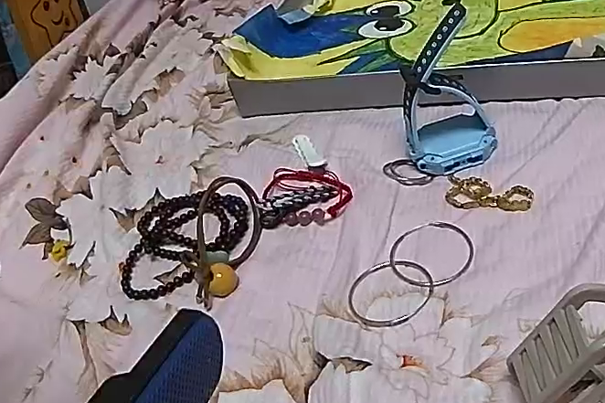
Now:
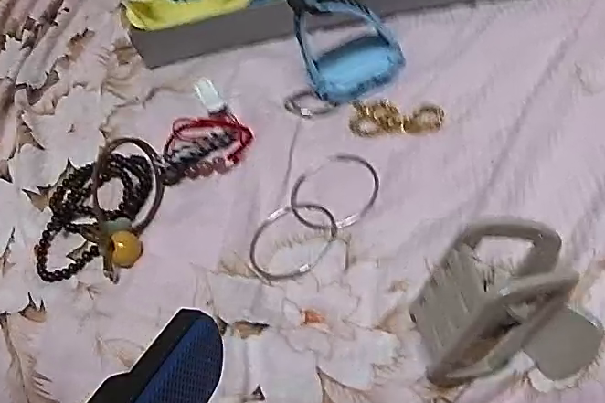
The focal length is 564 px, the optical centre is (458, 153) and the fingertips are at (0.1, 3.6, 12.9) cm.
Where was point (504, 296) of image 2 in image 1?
out of view
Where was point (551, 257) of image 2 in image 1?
out of view
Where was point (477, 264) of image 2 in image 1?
[581, 322]
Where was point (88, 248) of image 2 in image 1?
[179, 273]
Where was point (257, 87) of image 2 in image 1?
[355, 150]
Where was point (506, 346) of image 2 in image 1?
[586, 399]
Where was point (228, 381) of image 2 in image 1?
out of view
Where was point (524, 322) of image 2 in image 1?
[604, 378]
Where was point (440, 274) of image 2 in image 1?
[544, 329]
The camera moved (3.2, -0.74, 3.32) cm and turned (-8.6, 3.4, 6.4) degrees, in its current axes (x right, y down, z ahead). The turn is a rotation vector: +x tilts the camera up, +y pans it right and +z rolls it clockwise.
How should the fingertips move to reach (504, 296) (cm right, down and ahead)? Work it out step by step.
Match in image 1: out of view, so can't triangulate
Depth ~ 16.3 cm
Right of the camera = (x - centre x) * depth / focal length = (504 - 458) * 16.3 / 564 = 1.3 cm
Down from the camera = (y - centre y) * depth / focal length = (296 - 153) * 16.3 / 564 = 4.1 cm
From the fingertips = (right, down, depth) - fingertips = (1.3, 4.1, 16.3) - (0.1, 3.6, 12.9) = (1.2, 0.5, 3.4) cm
Between the fingers? no
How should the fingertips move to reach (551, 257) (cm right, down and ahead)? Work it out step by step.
Match in image 1: out of view, so can't triangulate
Depth ~ 18.7 cm
Right of the camera = (x - centre x) * depth / focal length = (551 - 458) * 18.7 / 564 = 3.1 cm
Down from the camera = (y - centre y) * depth / focal length = (257 - 153) * 18.7 / 564 = 3.4 cm
From the fingertips = (right, down, depth) - fingertips = (3.1, 3.4, 18.7) - (0.1, 3.6, 12.9) = (3.0, -0.2, 5.8) cm
Between the fingers? no
